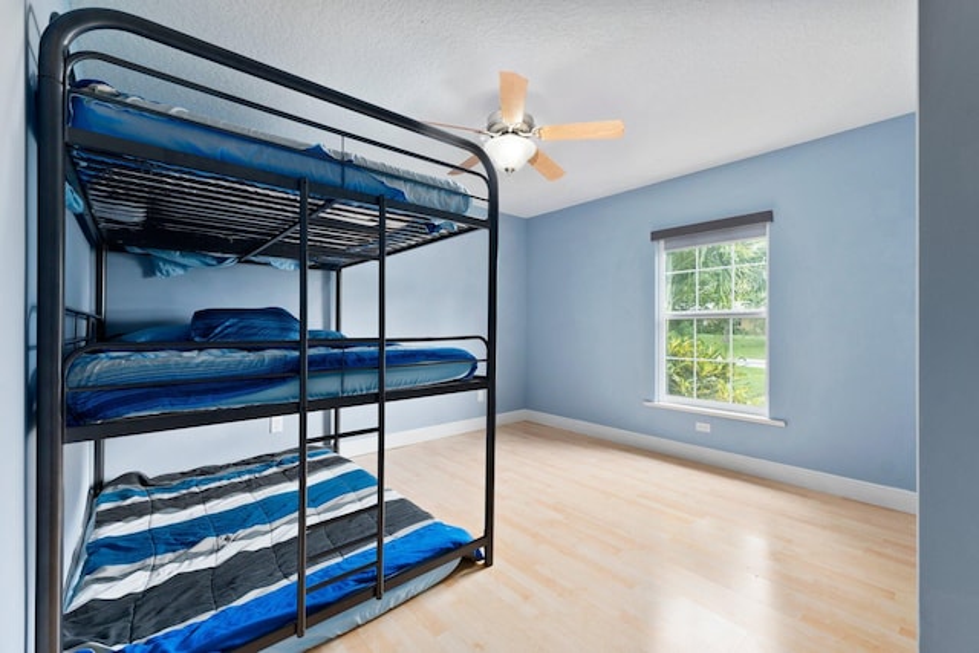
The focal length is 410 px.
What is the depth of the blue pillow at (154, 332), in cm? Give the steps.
Edge pixels: (121, 336), (189, 333)
True span ~ 33.9 cm
Span in pixels = sqrt((189 - 121)**2 + (336 - 333)**2) = 68 px
Distance from the camera = focal length * true span / span in pixels = 410 * 33.9 / 68 = 204.4 cm
